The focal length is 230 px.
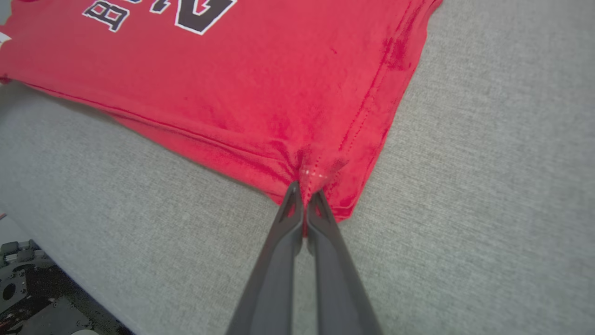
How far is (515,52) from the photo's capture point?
13.6 centimetres

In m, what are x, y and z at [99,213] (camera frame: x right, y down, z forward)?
(-0.129, 0.031, 0.147)

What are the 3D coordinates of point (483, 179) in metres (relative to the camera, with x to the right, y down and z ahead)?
(0.095, 0.007, 0.113)

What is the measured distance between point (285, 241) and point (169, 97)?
13.7 cm

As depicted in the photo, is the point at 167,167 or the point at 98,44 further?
the point at 98,44

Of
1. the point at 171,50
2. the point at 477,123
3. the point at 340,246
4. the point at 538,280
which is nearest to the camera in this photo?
the point at 340,246

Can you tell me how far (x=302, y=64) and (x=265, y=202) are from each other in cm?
9.1

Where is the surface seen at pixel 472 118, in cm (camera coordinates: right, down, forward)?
(9.8, -2.6, 12.3)

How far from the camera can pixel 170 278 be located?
0.418ft

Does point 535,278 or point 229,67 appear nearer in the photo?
point 535,278

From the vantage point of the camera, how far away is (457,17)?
0.496 ft

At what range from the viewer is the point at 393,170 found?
0.397 feet

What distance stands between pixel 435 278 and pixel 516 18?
18.2 cm

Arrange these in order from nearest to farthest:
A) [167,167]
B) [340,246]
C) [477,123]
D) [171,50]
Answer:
[340,246] < [477,123] < [167,167] < [171,50]

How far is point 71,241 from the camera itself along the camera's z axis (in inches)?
5.78

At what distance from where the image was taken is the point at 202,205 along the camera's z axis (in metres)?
0.13

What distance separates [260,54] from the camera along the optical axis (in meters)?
0.15

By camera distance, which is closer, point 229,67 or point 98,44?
point 229,67

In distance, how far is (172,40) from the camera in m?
0.17

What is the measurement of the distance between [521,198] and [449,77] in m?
0.08

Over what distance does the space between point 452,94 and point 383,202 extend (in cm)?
7.7

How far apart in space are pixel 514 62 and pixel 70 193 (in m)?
0.30

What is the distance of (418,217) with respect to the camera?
4.43 inches
